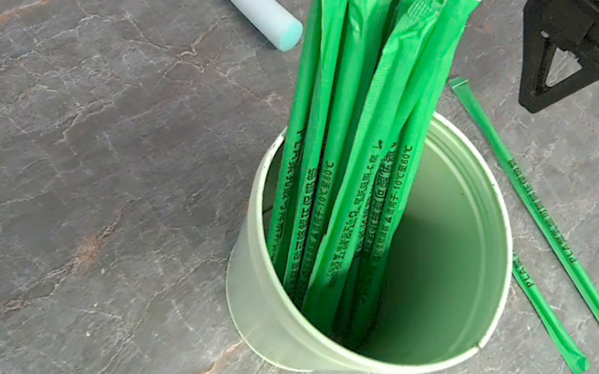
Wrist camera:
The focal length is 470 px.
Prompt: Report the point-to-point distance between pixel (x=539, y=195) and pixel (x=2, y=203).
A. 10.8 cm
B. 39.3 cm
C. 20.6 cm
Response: B.

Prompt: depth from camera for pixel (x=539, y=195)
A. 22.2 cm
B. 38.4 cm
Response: B.

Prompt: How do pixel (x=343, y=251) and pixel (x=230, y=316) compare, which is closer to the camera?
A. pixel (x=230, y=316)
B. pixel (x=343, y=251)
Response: B.

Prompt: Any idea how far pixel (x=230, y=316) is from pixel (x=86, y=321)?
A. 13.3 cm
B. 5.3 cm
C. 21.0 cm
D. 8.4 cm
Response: D.

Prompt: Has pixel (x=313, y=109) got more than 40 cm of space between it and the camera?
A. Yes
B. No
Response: B.

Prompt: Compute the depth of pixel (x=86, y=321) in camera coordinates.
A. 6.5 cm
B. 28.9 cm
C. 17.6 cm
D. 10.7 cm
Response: B.

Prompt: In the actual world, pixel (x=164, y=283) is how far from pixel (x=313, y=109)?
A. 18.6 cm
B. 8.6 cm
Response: A.

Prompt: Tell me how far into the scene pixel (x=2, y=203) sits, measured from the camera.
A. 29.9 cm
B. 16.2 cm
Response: A.

